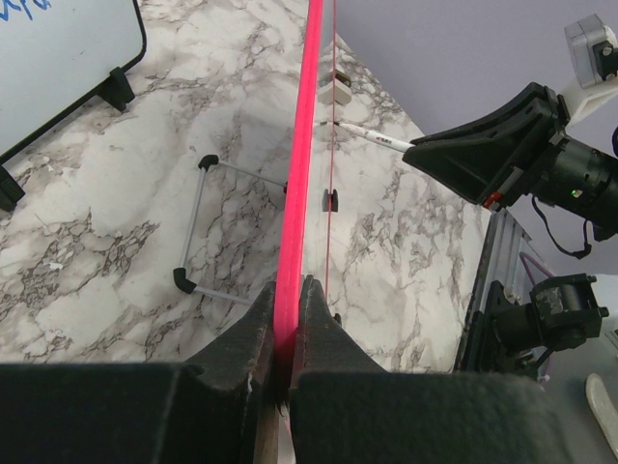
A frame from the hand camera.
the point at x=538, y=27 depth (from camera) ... 25.8in
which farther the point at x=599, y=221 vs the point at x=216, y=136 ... the point at x=216, y=136
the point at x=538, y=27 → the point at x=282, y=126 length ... 17.8in
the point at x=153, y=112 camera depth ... 17.0in
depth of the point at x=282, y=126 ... 21.6in
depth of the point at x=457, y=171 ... 15.0in
